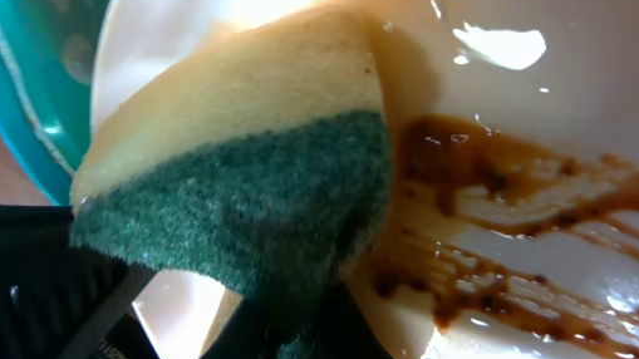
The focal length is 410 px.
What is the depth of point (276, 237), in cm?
6.9
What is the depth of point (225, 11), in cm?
8.0
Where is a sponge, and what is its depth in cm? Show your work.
Location: (263, 163)
Endpoints: (206, 275), (281, 19)
Size in pixels = √((281 - 206)² + (275 - 19)²) = 267 px
Real size ≈ 4.9 cm
Depth = focal length × real size / size in pixels = 410 × 4.9 / 267 = 7.5 cm
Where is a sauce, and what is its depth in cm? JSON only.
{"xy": [471, 162], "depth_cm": 7.6}
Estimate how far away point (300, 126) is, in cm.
7.0
